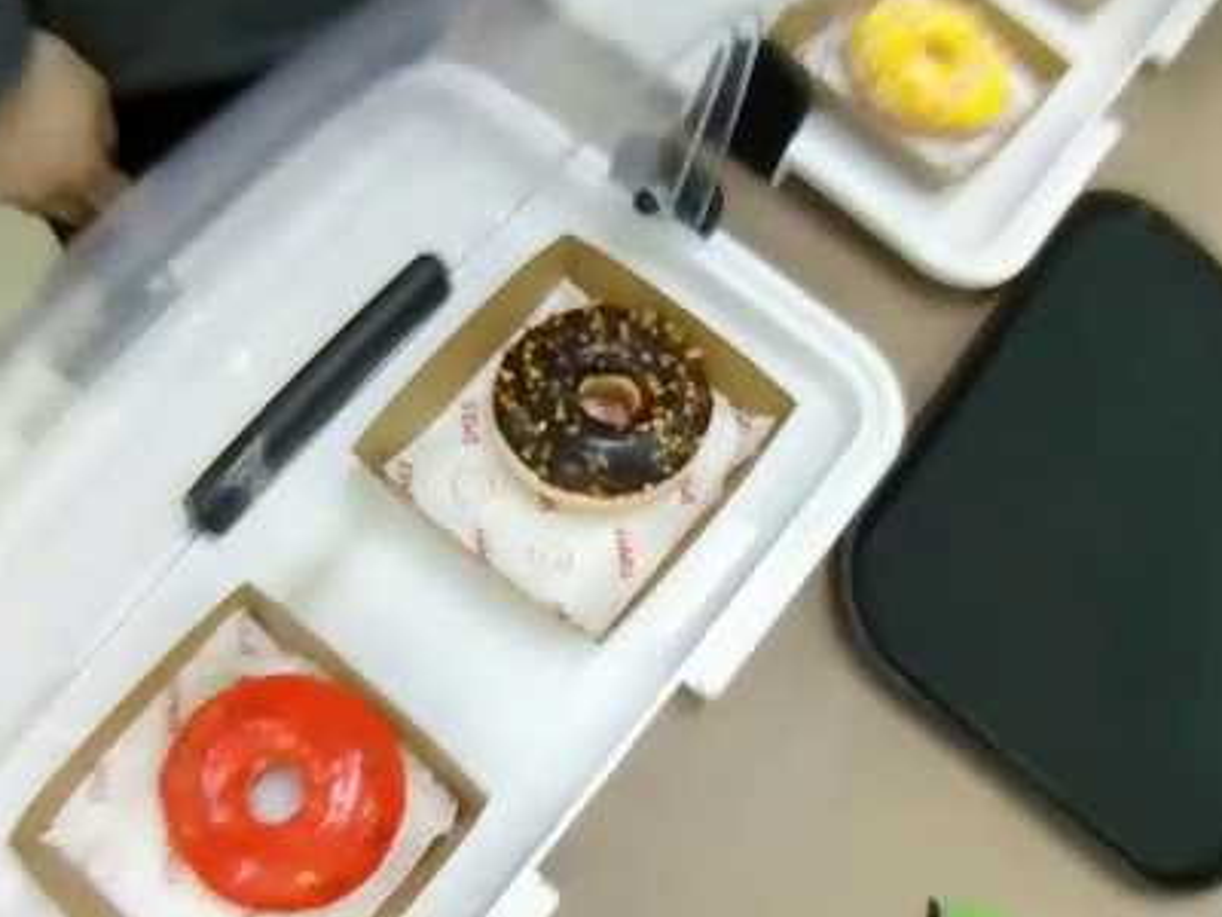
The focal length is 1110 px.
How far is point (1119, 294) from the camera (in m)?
0.539
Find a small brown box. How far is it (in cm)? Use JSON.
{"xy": [575, 264], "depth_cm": 48.0}
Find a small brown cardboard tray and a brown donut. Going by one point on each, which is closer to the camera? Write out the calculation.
Small brown cardboard tray: pixel (930, 157), depth: about 52.6 cm
Brown donut: pixel (603, 356), depth: about 45.6 cm
Depths: 45.6 < 52.6
Answer: brown donut
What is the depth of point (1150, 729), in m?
0.481
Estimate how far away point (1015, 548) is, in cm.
49.3
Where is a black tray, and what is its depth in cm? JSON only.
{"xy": [1113, 554], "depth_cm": 50.0}
